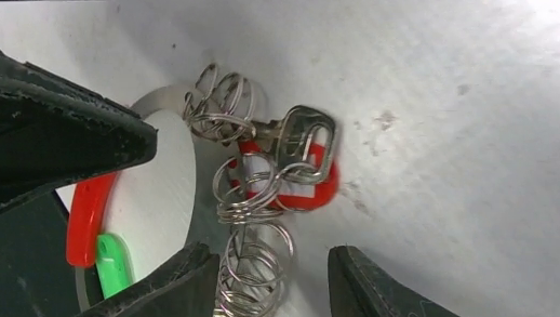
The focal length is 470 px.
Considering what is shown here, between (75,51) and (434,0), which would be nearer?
(434,0)

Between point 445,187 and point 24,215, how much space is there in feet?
0.718

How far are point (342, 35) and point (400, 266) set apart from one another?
73 millimetres

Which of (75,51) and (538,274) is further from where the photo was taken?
(75,51)

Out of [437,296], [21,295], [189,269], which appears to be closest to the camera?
[189,269]

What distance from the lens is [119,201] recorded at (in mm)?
210

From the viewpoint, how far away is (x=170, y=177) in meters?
0.191

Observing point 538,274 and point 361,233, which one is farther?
point 361,233

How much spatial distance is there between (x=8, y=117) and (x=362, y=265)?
8.5 centimetres

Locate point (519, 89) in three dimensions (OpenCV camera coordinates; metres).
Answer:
(0.062, -0.018, 0.122)

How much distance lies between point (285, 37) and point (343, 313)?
0.292ft

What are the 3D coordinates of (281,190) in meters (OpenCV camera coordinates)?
(0.001, 0.011, 0.162)

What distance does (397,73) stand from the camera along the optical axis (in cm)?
13.8

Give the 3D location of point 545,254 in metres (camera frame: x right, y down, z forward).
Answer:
(0.071, 0.026, 0.123)

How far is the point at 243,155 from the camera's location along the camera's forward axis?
6.60 inches

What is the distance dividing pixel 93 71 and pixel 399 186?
14.2 centimetres

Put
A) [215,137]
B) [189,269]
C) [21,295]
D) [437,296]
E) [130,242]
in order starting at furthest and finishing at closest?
[21,295] → [130,242] → [215,137] → [437,296] → [189,269]

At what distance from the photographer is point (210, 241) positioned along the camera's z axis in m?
0.182

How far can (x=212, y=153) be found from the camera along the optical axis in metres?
0.177

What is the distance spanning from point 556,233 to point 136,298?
0.346ft

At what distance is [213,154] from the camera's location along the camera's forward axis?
17.6 cm

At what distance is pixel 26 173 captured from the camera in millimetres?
110

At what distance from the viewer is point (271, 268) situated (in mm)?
170
